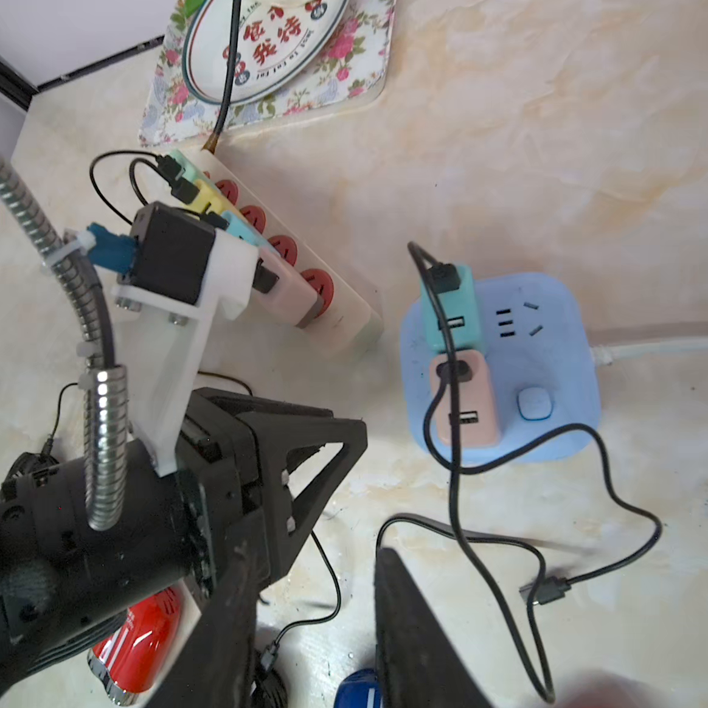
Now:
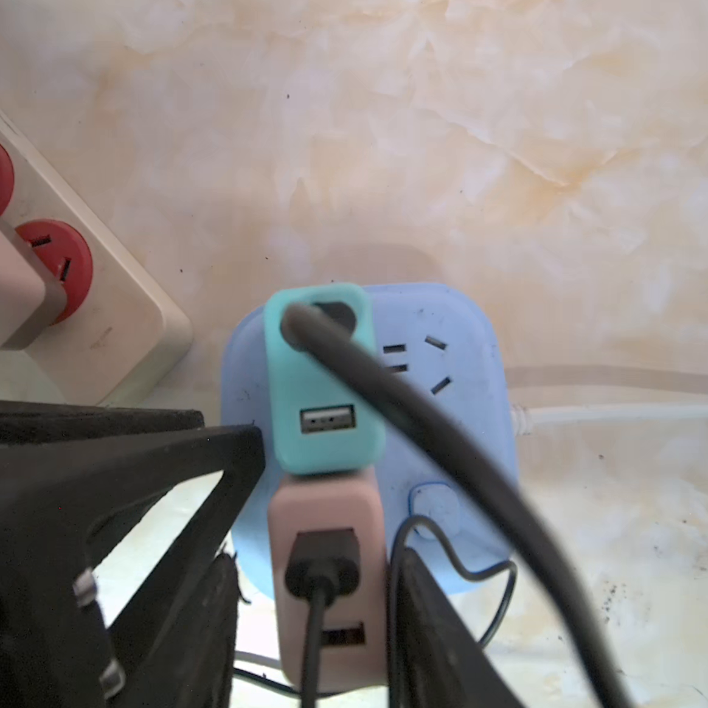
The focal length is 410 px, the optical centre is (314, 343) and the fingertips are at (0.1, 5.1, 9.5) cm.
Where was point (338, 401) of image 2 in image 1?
[455, 315]
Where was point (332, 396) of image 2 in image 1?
[452, 314]
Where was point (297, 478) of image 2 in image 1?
[440, 352]
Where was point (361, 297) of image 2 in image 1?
[465, 267]
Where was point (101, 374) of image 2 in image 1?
[339, 340]
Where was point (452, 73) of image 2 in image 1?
[546, 148]
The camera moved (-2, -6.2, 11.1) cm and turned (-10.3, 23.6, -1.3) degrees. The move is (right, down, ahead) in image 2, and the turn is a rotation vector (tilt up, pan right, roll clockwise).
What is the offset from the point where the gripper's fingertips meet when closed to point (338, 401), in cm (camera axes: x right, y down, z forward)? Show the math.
Same point in image 1: (455, 315)
Lens distortion: small
Without the rotation = (455, 315) rotated by (10.3, -23.6, 1.3) degrees = (283, 243)
Disparity in y = 243 - 401 = -158 px
Pixels from centre = 243 - 343 = -100 px
Depth = (focal length * move down - pixels from centre * move ahead) / disparity = (410 * (-6.2) - (-100) * 11.1) / (-158) = (-2542 - (-1110)) / (-158) = -1432 / (-158) = 9.1 cm
Right of the camera = (x - centre x) * depth / focal length = (338 - 314) * 9.1 / 410 = 0.5 cm
Down from the camera = (y - centre y) * depth / focal length = (401 - 343) * 9.1 / 410 = 1.3 cm
From the fingertips = (right, down, depth) - fingertips = (0.5, 1.3, 9.1) - (0.1, 5.1, 9.5) = (0.4, -3.8, -0.4) cm
Is that point where the fingertips would close? no
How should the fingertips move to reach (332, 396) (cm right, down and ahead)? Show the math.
Same point in image 1: (452, 314)
Lens distortion: small
Without the rotation = (452, 314) rotated by (10.3, -23.6, 1.3) degrees = (281, 242)
Disparity in y = 242 - 396 = -154 px
Pixels from centre = 242 - 343 = -101 px
Depth = (focal length * move down - pixels from centre * move ahead) / disparity = (410 * (-6.2) - (-101) * 11.1) / (-154) = (-2542 - (-1121.1)) / (-154) = -1420.9 / (-154) = 9.2 cm
Right of the camera = (x - centre x) * depth / focal length = (332 - 314) * 9.2 / 410 = 0.4 cm
Down from the camera = (y - centre y) * depth / focal length = (396 - 343) * 9.2 / 410 = 1.2 cm
From the fingertips = (right, down, depth) - fingertips = (0.4, 1.2, 9.2) - (0.1, 5.1, 9.5) = (0.3, -3.9, -0.3) cm
Is that point where the fingertips would close? no
